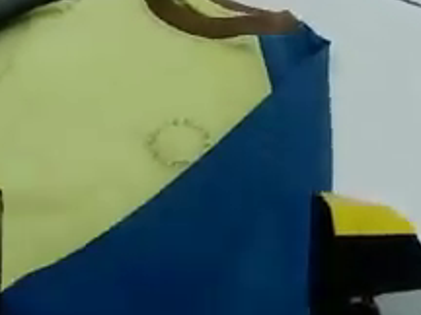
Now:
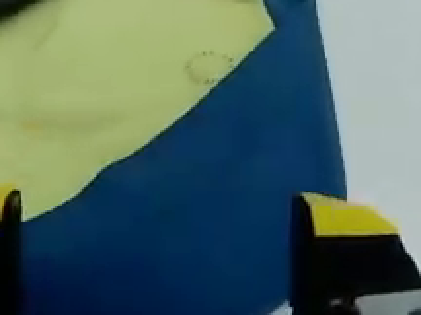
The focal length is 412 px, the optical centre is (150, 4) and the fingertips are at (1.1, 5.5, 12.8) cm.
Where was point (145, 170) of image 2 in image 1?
[98, 271]
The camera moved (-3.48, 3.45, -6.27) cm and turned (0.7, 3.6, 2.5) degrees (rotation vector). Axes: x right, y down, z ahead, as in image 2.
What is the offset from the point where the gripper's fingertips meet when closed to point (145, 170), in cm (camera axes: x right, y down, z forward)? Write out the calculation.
Same point in image 1: (98, 271)
Lens distortion: too large to triangulate
Depth ≈ 20.2 cm
Right of the camera ≈ -0.3 cm
Down from the camera ≈ 8.6 cm
Offset = (right, down, depth) − fingertips = (-0.3, 8.6, 20.2) − (1.1, 5.5, 12.8) = (-1.4, 3.1, 7.4) cm
Is that point where the fingertips would close? no
